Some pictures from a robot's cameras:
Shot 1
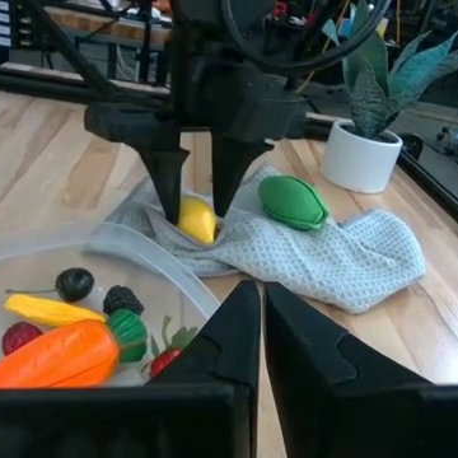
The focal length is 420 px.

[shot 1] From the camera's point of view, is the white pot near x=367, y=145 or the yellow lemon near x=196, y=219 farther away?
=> the white pot
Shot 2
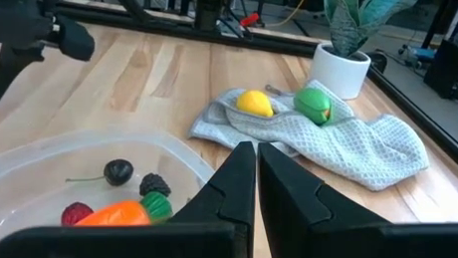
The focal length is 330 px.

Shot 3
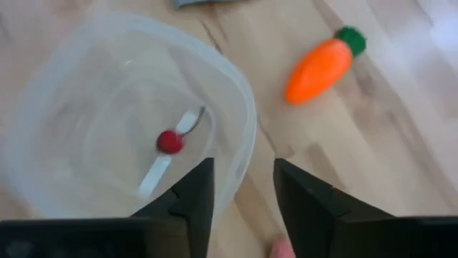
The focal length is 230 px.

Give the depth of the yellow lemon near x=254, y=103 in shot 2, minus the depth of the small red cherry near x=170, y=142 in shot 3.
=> 8.3 in
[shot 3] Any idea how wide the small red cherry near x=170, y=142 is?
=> 1.0 in
